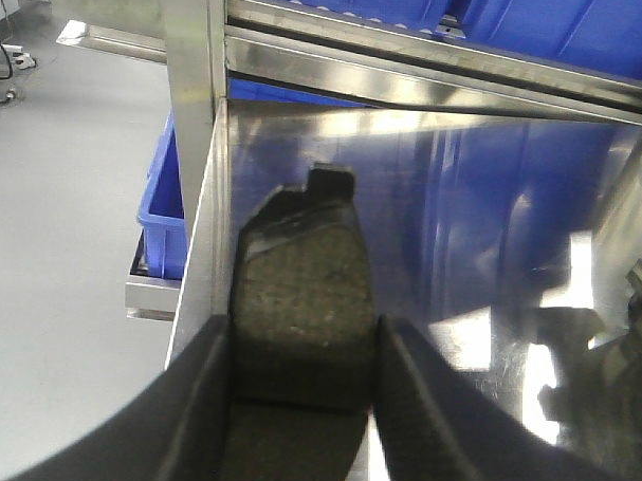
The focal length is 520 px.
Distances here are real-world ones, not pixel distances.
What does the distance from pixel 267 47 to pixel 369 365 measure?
20.47 inches

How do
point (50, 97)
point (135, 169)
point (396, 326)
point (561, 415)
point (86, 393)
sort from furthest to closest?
point (50, 97)
point (135, 169)
point (86, 393)
point (561, 415)
point (396, 326)

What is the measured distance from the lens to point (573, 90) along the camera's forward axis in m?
0.68

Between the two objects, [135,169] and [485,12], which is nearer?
[485,12]

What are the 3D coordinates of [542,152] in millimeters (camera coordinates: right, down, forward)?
(247, -99, 590)

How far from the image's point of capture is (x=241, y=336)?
10.6cm

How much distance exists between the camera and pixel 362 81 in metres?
0.60

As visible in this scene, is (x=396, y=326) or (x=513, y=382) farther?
(x=513, y=382)

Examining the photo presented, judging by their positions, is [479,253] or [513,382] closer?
[513,382]

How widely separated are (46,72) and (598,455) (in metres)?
2.27

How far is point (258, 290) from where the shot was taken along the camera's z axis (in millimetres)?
107

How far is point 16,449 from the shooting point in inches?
40.83

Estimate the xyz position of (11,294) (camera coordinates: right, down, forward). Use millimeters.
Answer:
(-770, 134, 1292)

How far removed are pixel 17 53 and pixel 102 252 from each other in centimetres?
111.7

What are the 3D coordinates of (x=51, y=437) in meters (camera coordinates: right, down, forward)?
(-0.545, 0.397, 1.064)

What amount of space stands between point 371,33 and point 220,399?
0.58m

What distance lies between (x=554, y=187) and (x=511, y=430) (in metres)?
0.52

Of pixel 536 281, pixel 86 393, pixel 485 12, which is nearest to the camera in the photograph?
pixel 536 281

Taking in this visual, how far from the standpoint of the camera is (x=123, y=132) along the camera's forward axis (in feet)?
5.97

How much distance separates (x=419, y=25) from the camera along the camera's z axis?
0.70 metres

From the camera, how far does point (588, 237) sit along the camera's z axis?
49.2 cm

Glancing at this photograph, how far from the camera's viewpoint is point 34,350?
1.19 m

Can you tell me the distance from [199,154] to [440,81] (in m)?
0.30
